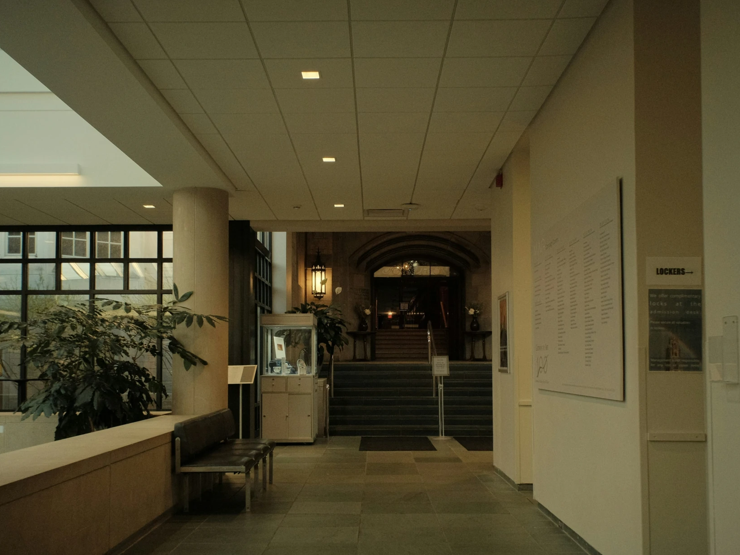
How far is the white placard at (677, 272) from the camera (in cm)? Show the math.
Edge pixels: (646, 270), (701, 270)
Real size ~ 31.9 cm
Size in pixels = 701 - 646 = 55 px
Focal length ~ 680 px
Depth = focal length * real size / size in pixels = 680 * 31.9 / 55 = 394.4 cm
